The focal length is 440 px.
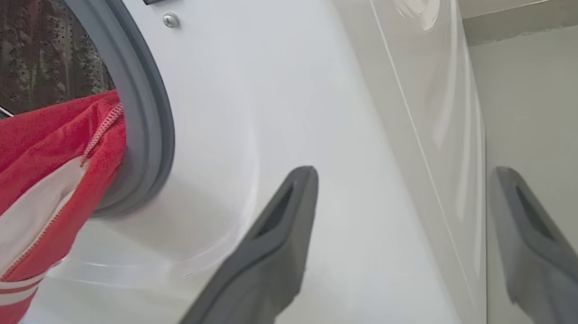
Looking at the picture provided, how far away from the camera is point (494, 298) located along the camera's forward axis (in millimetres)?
488

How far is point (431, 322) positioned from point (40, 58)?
580 mm

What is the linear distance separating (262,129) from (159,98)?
84mm

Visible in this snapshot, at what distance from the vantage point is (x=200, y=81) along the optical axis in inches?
10.87

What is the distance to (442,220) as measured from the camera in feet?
1.075

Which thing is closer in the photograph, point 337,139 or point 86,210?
point 337,139

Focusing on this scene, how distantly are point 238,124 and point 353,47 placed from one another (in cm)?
10.2

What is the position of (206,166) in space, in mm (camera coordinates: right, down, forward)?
(-58, 3, 335)

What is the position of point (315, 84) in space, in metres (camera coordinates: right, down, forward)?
(0.014, -0.040, 0.224)

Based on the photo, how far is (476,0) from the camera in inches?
34.93

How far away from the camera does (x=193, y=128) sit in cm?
31.2

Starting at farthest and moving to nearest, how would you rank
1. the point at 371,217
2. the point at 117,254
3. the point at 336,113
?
the point at 117,254 → the point at 371,217 → the point at 336,113

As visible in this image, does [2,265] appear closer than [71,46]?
Yes

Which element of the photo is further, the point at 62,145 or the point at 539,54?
the point at 539,54

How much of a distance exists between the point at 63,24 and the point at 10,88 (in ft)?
0.492

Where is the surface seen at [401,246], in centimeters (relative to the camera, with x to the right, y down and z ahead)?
(7.7, 5.8, 29.6)

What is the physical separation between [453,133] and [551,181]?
272 mm

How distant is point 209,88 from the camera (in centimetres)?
27.6

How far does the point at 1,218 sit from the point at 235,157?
15.3 cm

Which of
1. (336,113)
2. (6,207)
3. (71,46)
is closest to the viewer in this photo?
(336,113)

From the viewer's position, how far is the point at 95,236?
45.9 centimetres

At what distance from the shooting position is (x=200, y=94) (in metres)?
0.284

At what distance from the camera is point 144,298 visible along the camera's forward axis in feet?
1.567
